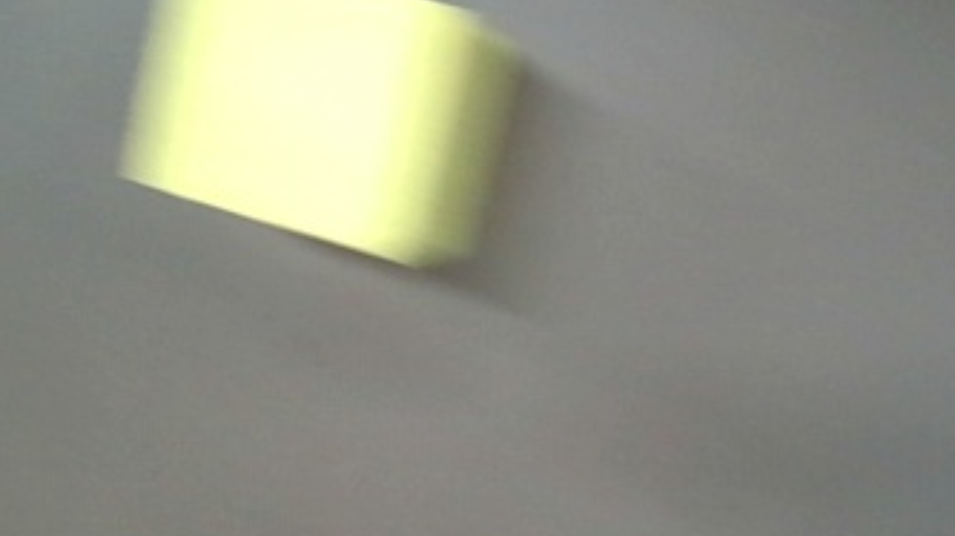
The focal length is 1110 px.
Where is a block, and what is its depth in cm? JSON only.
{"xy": [325, 107], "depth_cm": 25.7}
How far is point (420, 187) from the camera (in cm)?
25.8
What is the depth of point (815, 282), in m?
0.300
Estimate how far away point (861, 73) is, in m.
0.295
